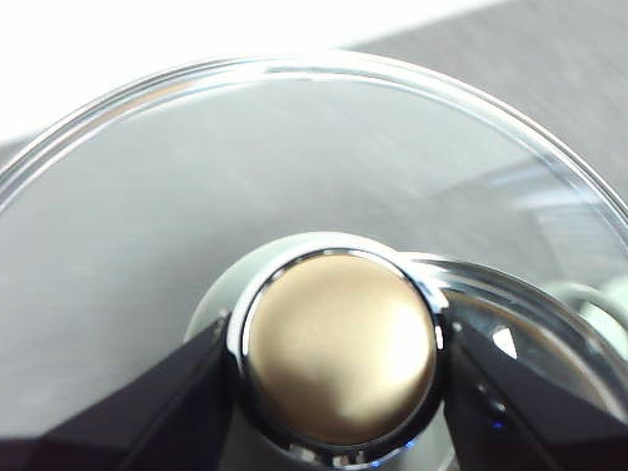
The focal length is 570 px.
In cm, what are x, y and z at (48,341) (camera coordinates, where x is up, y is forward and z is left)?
(-9.0, 49.9, 22.6)

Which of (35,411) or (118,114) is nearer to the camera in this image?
(118,114)

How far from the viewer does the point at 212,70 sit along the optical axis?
0.654 ft

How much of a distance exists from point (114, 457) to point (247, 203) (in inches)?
20.83

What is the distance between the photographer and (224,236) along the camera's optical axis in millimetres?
569

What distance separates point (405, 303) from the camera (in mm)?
109

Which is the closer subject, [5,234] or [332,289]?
[332,289]

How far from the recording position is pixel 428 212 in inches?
22.50

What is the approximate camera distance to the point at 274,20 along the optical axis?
721 mm

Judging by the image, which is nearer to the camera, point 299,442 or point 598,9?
point 299,442

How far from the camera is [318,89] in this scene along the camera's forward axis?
724 mm

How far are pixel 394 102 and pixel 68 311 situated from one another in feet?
1.420

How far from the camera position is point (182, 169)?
637mm

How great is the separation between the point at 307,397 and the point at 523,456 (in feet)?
0.125

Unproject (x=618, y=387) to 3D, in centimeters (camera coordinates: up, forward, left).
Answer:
(-4.7, 17.5, -9.4)

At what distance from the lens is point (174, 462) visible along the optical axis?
0.299 feet

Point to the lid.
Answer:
(302, 226)

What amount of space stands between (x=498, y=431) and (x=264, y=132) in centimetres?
60.9
